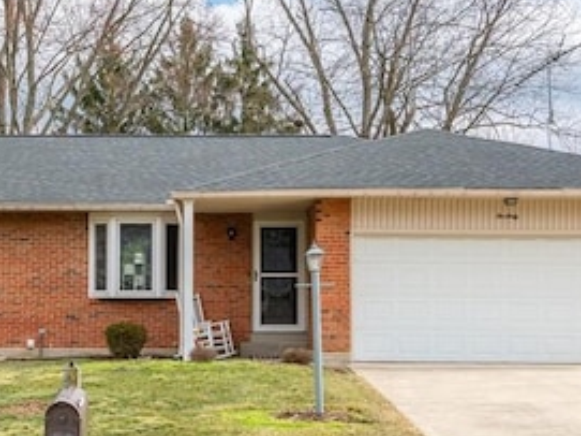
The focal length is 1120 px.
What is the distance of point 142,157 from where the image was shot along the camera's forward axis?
21.2 m

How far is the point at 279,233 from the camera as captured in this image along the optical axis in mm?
19250

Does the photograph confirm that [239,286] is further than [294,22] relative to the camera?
No

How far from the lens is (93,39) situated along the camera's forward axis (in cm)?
3483

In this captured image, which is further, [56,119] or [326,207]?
[56,119]

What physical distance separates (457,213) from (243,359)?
3927 millimetres

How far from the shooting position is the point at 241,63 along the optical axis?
36561mm

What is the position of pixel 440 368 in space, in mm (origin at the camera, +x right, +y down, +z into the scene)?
(2079, 2105, 16032)

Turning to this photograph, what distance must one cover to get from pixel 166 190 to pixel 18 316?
10.8ft

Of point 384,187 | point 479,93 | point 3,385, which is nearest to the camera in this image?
point 3,385

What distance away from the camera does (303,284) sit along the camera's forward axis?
17.6 meters

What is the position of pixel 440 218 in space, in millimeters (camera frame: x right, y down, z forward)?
(2184, 2, 16859)

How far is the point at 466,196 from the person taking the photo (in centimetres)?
1658

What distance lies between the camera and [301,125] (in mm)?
36150

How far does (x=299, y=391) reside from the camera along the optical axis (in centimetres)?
1245

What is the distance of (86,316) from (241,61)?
19.4m

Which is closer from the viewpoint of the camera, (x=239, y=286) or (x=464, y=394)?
(x=464, y=394)

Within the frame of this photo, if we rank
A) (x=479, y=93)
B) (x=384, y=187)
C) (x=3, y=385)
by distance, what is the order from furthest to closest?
1. (x=479, y=93)
2. (x=384, y=187)
3. (x=3, y=385)

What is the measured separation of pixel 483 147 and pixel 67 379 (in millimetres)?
14461

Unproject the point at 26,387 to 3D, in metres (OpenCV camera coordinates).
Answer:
(-3.05, 1.97, 12.73)

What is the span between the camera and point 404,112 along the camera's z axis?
35042mm

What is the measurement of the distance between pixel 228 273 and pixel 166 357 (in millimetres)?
1796

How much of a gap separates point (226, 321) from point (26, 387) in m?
6.42
